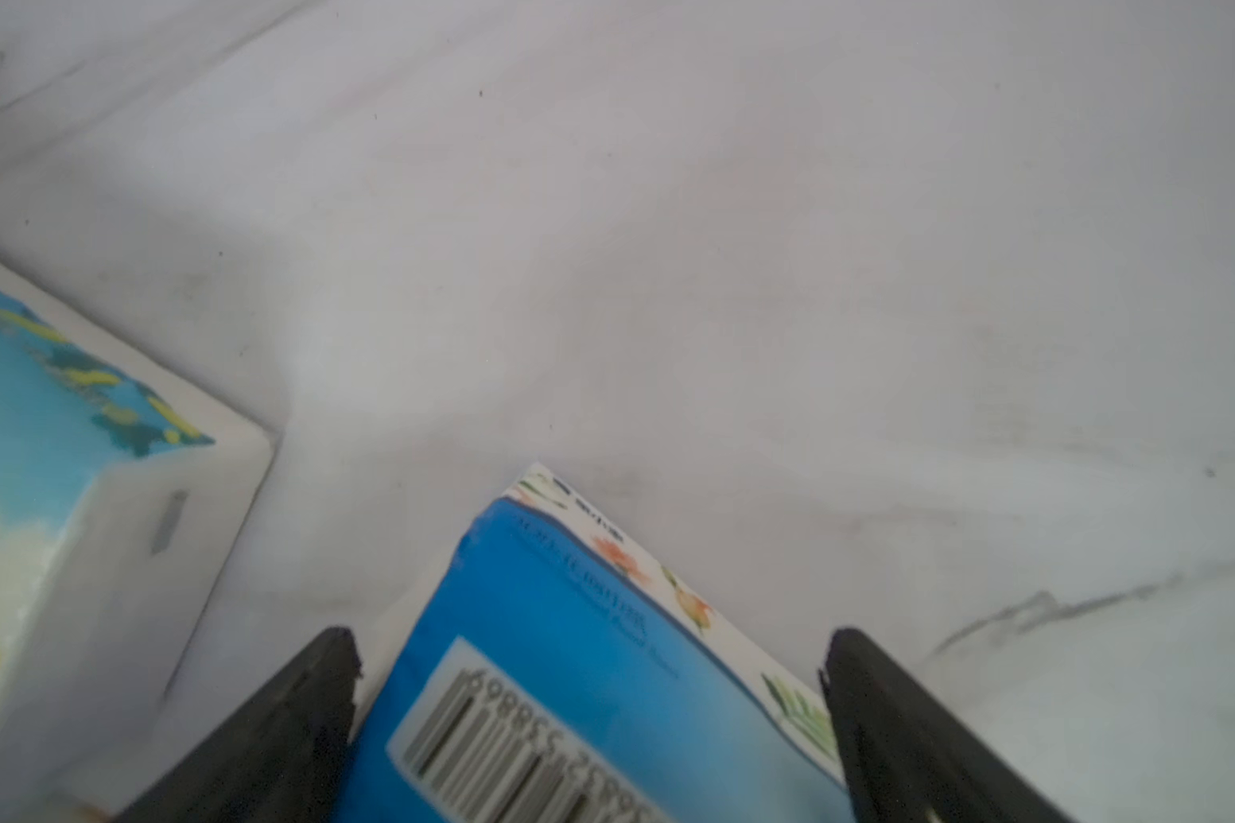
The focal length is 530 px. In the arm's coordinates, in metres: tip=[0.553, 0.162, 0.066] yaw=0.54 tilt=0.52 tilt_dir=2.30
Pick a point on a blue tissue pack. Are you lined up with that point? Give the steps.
Blue tissue pack: pixel (588, 728)
Spot straight below the gripper: (591, 665)
Error right in the image ~ 0.002 m
Error up in the image ~ -0.001 m
Image right, in the arm's axes = (cos(yaw), sin(yaw)) = (cos(0.54), sin(0.54)) = (0.858, 0.514)
Image up, in the arm's axes = (-sin(yaw), cos(yaw)) = (-0.514, 0.858)
Move = error right * image right + error up * image up = 0.002 * (0.858, 0.514) + (-0.001) * (-0.514, 0.858) = (0.002, 0.000) m
Target = tip + move = (0.553, 0.162) + (0.002, 0.000) = (0.555, 0.162) m
Length of the move = sqrt(0.002**2 + 0.000**2) = 0.002 m
Lined up (within 0.02 m)? 0.002 < 0.02, so yes
